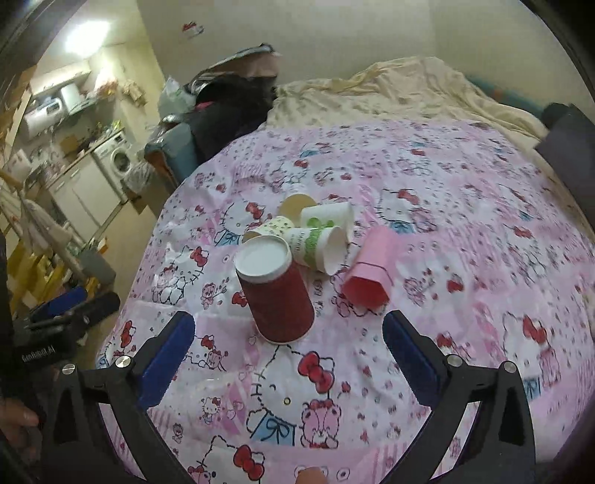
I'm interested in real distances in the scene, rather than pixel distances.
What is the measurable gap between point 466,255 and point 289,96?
1357 millimetres

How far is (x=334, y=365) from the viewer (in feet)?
0.807

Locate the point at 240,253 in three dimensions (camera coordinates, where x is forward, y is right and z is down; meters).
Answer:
(0.237, -0.050, 0.007)

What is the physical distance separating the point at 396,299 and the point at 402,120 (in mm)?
801

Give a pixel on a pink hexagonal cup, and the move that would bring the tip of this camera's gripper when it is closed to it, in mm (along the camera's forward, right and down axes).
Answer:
(370, 270), offset (139, 100, -8)

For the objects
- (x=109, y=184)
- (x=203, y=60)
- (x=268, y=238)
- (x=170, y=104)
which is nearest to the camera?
(x=268, y=238)

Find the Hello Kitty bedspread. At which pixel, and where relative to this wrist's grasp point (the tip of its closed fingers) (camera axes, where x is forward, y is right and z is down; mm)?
[446, 231], offset (200, 275, -64)

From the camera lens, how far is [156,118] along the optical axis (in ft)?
8.284

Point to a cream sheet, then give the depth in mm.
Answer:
(402, 89), 945 mm

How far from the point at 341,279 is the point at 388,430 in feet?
0.739

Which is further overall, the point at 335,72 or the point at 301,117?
the point at 335,72

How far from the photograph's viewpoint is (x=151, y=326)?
0.327 m

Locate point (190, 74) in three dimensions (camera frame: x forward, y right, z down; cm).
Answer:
(122.6, -72.3, -127.9)

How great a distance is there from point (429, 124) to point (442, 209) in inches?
23.21

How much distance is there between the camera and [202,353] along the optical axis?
0.289 m

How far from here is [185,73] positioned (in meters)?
1.215

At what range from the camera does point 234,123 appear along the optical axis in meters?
0.982

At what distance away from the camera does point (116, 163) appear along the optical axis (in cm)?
211.4

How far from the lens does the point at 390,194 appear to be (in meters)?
0.435

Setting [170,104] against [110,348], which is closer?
[110,348]
